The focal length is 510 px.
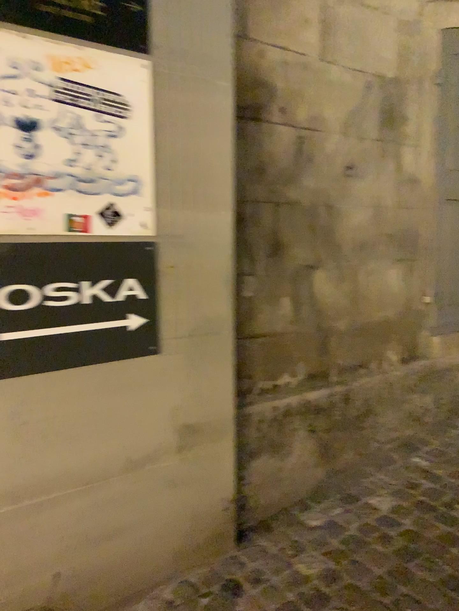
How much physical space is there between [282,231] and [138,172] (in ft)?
2.55

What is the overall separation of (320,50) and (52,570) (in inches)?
90.6

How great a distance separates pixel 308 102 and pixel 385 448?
5.96 feet

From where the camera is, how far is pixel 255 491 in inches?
89.6

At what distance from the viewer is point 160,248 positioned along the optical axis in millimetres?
1771

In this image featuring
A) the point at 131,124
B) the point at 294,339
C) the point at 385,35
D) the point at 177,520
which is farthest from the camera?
the point at 385,35

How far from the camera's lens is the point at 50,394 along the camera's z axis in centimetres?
159

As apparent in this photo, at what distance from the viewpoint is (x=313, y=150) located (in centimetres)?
230

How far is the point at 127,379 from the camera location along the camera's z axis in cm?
175

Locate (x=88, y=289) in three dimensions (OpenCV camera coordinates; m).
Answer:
(-0.45, -0.03, 1.63)

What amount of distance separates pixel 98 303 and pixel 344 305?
1.32m

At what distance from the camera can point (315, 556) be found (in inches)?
79.1

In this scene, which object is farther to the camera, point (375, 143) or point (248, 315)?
point (375, 143)

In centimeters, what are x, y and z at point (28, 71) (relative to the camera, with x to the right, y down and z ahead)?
(-58, -66, 146)

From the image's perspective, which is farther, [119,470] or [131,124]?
[119,470]

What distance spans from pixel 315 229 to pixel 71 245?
1191 mm

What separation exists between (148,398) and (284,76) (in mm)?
1447

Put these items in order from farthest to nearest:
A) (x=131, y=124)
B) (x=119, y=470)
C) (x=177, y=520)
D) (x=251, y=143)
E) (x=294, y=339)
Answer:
1. (x=294, y=339)
2. (x=251, y=143)
3. (x=177, y=520)
4. (x=119, y=470)
5. (x=131, y=124)

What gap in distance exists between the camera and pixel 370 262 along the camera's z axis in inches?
102

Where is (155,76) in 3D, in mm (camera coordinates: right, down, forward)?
(-245, -746, 1695)

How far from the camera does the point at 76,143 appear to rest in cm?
156

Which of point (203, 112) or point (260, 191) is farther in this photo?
point (260, 191)

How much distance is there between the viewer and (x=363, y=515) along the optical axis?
223 cm
